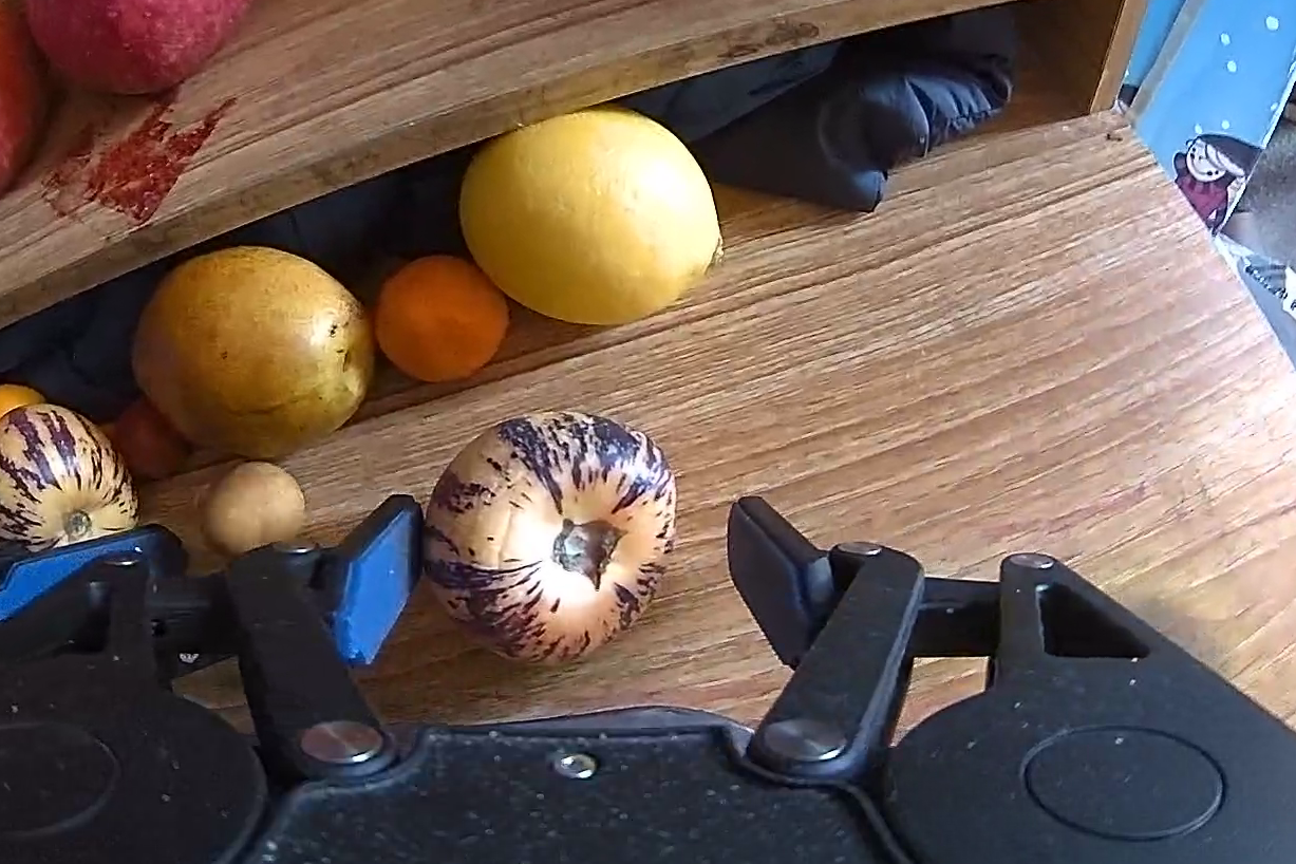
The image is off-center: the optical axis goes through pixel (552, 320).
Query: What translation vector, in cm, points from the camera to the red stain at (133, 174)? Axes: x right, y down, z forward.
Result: (-11.8, -4.0, 18.5)
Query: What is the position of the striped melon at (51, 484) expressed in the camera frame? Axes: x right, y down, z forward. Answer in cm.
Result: (-13.6, 4.2, 16.9)
